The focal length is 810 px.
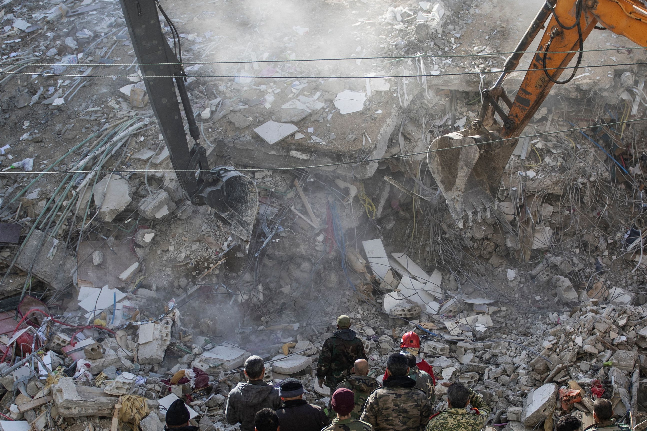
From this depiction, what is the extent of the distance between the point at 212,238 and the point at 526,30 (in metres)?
5.16

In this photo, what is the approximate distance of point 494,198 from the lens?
11.8 m

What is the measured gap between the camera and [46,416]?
25.6 ft

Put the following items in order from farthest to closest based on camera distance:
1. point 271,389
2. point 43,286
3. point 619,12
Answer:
point 43,286
point 619,12
point 271,389

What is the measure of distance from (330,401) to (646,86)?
370 inches

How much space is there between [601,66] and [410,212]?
152 inches

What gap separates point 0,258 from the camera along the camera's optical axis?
11.2m

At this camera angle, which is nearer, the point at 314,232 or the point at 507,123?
the point at 507,123

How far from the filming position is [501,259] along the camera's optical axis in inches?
466

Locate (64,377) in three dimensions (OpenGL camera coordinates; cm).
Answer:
(-261, -165, -827)

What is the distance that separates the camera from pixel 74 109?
14.2 metres

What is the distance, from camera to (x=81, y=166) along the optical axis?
483 inches

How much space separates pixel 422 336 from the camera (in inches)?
391

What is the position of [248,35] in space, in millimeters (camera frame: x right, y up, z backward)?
(-1422, 3448, -15711)

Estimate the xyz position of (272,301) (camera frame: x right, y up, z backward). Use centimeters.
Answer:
(-69, -119, -1108)

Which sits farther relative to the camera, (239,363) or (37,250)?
(37,250)

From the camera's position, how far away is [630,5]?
778cm

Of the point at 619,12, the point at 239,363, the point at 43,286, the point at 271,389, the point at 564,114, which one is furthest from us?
the point at 564,114

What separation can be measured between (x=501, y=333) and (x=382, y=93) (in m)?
4.99

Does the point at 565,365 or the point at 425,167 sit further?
the point at 425,167

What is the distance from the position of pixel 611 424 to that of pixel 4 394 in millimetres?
5880

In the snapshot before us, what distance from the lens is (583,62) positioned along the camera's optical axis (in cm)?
1376

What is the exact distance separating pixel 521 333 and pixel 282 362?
3.08 meters
